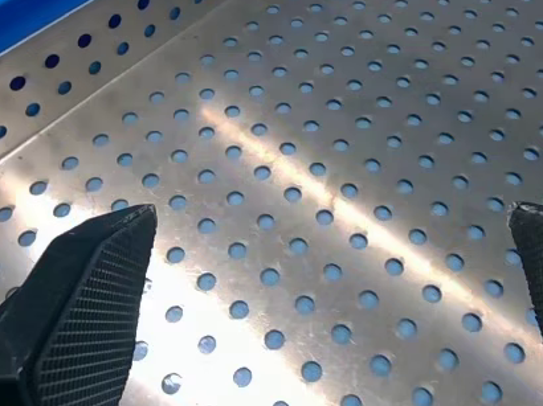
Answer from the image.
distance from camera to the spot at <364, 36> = 270 mm.
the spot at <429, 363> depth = 187 mm.
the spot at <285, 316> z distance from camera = 194 mm.
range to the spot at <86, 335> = 71 mm.
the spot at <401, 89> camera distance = 250 mm.
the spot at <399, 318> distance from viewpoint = 194 mm.
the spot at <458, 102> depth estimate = 246 mm.
